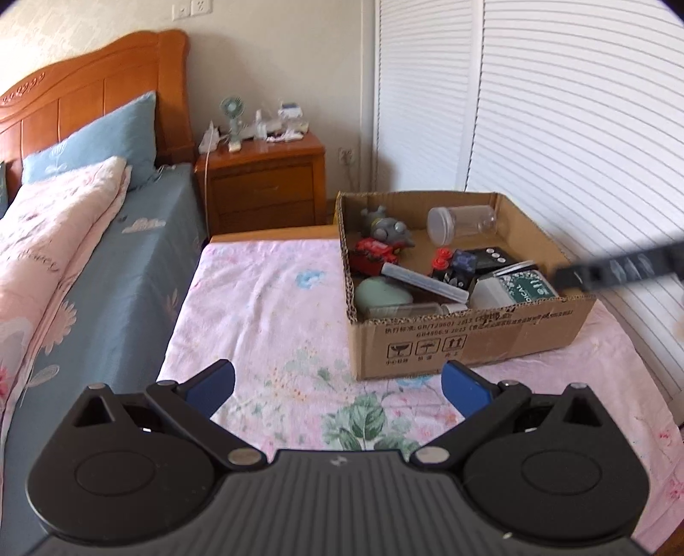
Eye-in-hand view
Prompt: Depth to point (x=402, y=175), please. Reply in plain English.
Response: Judging by eye, point (x=402, y=175) is 1265mm from the camera.

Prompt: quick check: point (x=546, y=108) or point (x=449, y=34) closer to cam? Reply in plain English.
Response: Of the two, point (x=546, y=108) and point (x=449, y=34), the one nearest the camera is point (x=546, y=108).

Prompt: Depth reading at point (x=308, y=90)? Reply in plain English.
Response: From the viewpoint of this photo, point (x=308, y=90) is 1256mm away.

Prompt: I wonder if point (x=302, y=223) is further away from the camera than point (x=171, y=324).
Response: Yes

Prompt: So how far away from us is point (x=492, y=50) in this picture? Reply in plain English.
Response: The estimated depth of point (x=492, y=50) from the camera is 534mm.

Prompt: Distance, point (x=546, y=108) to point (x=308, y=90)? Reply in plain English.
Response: The 3D distance between point (x=546, y=108) and point (x=308, y=90) comes to 1111mm.

